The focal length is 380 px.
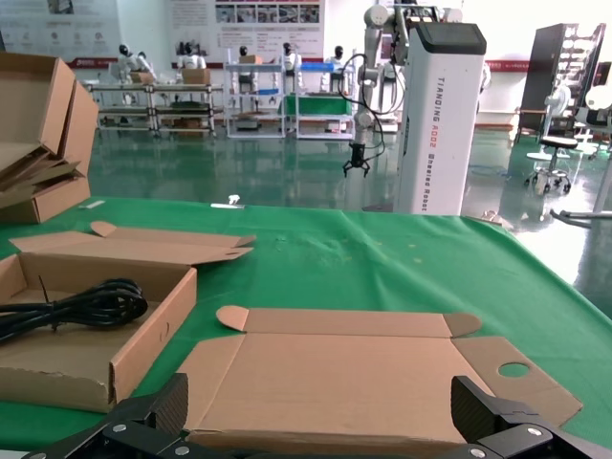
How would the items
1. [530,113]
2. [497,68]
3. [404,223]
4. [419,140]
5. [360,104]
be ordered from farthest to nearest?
[497,68] > [530,113] > [360,104] > [419,140] > [404,223]

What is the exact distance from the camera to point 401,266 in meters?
0.597

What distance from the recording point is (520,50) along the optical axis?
203.29 inches

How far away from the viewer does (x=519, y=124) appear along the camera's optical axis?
485.2cm

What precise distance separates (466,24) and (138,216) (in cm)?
159.8

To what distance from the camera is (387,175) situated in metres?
4.074

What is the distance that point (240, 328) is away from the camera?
44.0 centimetres

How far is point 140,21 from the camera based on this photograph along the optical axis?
5.811 metres

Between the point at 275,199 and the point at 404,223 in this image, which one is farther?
the point at 275,199

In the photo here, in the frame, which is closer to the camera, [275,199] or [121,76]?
[275,199]

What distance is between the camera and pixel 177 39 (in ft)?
19.270

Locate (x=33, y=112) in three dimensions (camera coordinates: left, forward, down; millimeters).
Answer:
(557, 752, -241)

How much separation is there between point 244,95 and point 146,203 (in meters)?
5.206

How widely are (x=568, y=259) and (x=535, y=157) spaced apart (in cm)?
234.6

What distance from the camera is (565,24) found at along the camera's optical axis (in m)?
4.118

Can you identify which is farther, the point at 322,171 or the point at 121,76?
the point at 121,76

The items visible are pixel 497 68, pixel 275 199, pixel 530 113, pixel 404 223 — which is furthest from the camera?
pixel 497 68

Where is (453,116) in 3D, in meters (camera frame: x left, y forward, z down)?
(-0.615, 1.571, -0.484)

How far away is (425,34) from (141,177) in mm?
3261

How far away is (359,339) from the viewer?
1.349ft

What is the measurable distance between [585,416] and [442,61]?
1.491 m

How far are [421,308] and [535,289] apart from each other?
0.188 m

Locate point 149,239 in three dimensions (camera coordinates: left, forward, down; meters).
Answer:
(0.285, 0.673, 0.015)
